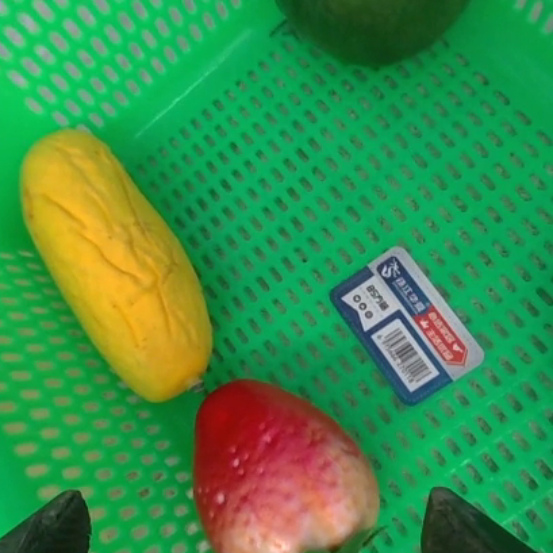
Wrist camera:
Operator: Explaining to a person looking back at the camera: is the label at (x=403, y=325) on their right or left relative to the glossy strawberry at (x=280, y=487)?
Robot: left
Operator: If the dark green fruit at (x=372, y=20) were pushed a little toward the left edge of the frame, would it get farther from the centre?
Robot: no
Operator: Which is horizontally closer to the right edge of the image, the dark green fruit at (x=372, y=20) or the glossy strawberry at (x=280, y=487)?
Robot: the dark green fruit
